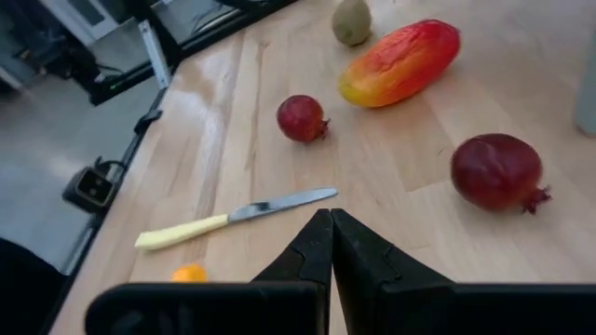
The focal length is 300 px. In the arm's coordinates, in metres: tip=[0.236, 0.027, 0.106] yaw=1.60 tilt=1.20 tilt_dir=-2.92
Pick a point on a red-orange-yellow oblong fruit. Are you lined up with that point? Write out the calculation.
Red-orange-yellow oblong fruit: at (406, 60)
Spot straight below the gripper: (400, 319)
Offset right in the image ≈ 0.064 m
Offset up in the image ≈ 0.198 m
Image right, in the arm's axes = (cos(yaw), sin(yaw)) = (cos(1.60), sin(1.60)) = (-0.029, 1.000)
Image up, in the arm's axes = (-sin(yaw), cos(yaw)) = (-1.000, -0.029)
Move = offset right · image right + offset up · image up = 0.064 · (-0.029, 1.000) + 0.198 · (-1.000, -0.029) = (-0.200, 0.058) m
Target = tip + move = (0.236, 0.027) + (-0.200, 0.058) = (0.036, 0.085) m
Distance to move = √((-0.200)² + 0.058²) = 0.208 m
Lined up (within 0.02 m)? 0.208 ≥ 0.02, so no
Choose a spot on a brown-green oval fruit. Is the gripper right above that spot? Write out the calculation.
Brown-green oval fruit: at (352, 19)
Spot straight below the gripper: (400, 319)
Offset right in the image ≈ 0.032 m, ignoring height (the point only appears left of the landing spot because of the viewpoint)
Offset up in the image ≈ 0.344 m
Image right, in the arm's axes = (cos(yaw), sin(yaw)) = (cos(1.60), sin(1.60)) = (-0.029, 1.000)
Image up, in the arm's axes = (-sin(yaw), cos(yaw)) = (-1.000, -0.029)
Move = offset right · image right + offset up · image up = 0.032 · (-0.029, 1.000) + 0.344 · (-1.000, -0.029) = (-0.345, 0.022) m
Target = tip + move = (0.236, 0.027) + (-0.345, 0.022) = (-0.109, 0.049) m
Distance to move = √((-0.345)² + 0.022²) = 0.346 m
Lined up (within 0.02 m)? 0.346 ≥ 0.02, so no
